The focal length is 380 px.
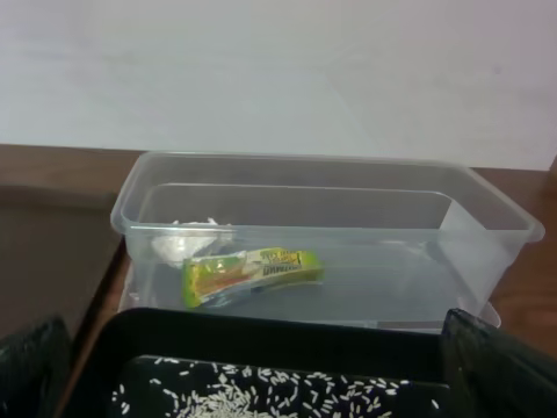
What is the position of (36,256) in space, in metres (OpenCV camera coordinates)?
(-0.236, 0.046, 0.347)

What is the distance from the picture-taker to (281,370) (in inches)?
10.81

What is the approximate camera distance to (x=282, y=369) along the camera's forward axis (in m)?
0.276

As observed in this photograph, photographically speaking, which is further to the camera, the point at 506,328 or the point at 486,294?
the point at 506,328

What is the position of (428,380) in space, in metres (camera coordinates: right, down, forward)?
(0.108, 0.124, 0.280)

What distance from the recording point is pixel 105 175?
1.663 feet

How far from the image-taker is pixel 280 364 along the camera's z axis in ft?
0.901

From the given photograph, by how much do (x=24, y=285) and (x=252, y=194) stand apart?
222mm

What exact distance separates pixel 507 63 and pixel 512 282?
1.153 ft

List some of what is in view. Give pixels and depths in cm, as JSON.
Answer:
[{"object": "green-and-orange wrapper", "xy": [251, 276], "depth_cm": 31.2}]

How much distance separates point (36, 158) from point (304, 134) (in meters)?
0.410

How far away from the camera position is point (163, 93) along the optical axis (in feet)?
1.801

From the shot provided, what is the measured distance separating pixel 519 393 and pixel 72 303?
321 mm

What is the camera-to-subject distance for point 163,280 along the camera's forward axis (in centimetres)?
30.4

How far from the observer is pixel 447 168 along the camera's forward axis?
0.381 meters

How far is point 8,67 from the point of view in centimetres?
50.8

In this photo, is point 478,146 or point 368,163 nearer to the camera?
point 368,163

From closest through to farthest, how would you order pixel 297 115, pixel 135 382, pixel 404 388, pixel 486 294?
pixel 135 382 < pixel 404 388 < pixel 486 294 < pixel 297 115
